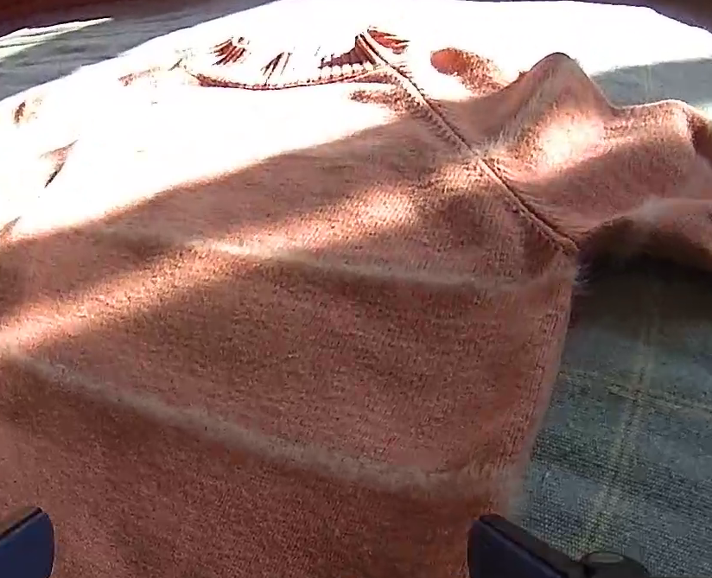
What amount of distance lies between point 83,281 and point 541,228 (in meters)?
0.22

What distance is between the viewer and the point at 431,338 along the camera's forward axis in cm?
24.5

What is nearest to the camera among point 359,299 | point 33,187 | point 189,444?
point 189,444

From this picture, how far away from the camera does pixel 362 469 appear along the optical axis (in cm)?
20.5

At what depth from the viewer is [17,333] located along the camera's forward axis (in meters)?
0.28

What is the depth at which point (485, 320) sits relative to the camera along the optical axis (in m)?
0.24

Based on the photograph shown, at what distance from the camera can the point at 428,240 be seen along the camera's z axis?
28.6 cm

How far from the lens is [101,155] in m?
0.41

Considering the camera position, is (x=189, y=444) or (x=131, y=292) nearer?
(x=189, y=444)

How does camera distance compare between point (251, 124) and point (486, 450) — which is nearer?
point (486, 450)

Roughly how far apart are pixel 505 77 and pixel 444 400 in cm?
25.8

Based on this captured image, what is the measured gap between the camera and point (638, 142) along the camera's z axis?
31.0 cm

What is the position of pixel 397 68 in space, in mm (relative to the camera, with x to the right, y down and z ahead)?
(31, -150, 423)

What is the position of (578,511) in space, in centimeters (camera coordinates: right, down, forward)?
(7.4, 6.9, 19.1)

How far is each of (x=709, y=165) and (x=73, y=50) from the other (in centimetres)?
66.5

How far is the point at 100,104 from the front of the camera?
1.638 ft

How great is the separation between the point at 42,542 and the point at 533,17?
0.52 meters

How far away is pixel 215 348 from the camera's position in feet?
0.85

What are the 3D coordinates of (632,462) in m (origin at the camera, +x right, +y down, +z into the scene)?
(0.096, 0.056, 0.201)

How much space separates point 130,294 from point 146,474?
0.10m

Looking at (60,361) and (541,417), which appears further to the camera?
(60,361)

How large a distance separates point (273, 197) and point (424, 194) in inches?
3.09

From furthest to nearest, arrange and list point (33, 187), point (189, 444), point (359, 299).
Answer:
point (33, 187)
point (359, 299)
point (189, 444)
